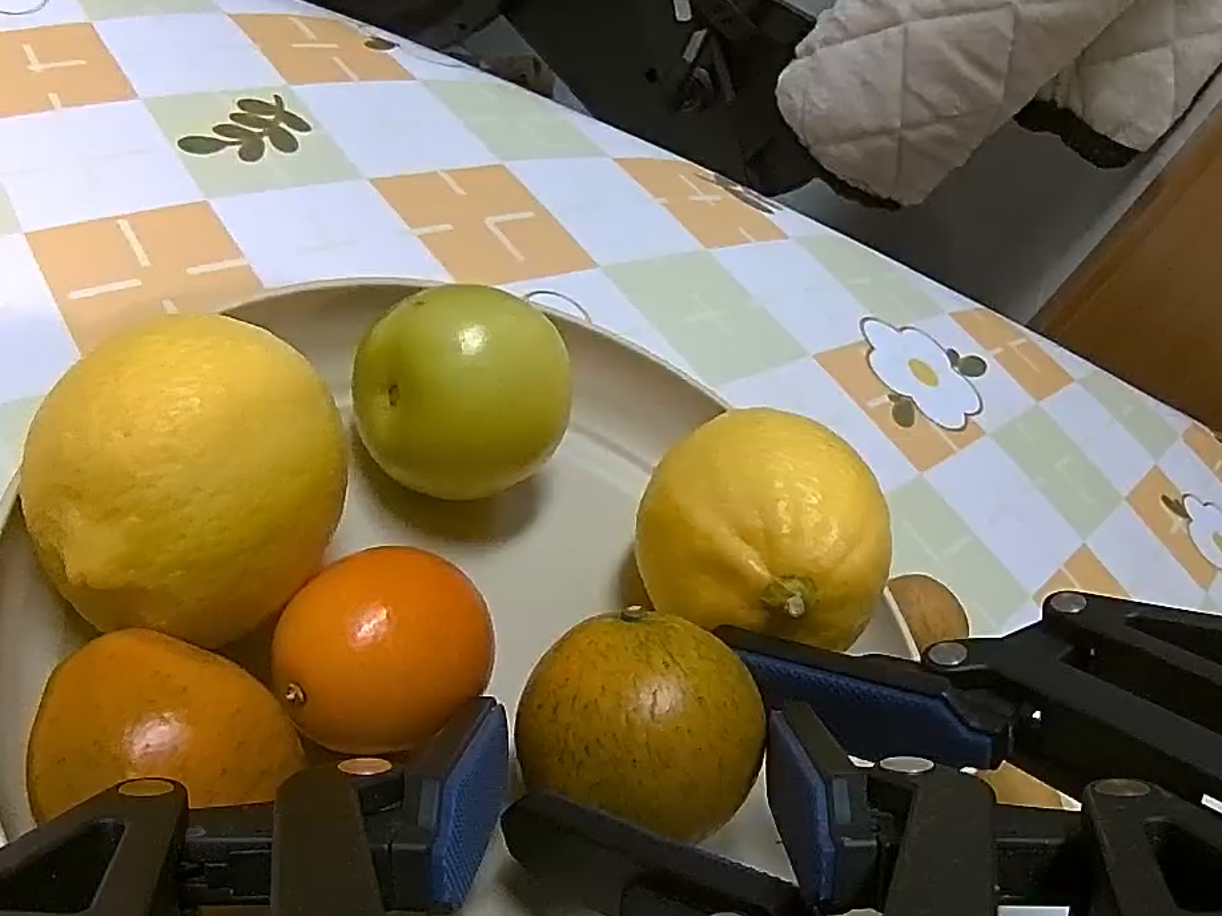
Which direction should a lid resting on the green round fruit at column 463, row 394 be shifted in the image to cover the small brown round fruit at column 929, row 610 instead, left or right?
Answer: right
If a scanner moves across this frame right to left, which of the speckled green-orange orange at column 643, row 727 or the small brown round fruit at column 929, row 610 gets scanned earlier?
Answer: the small brown round fruit
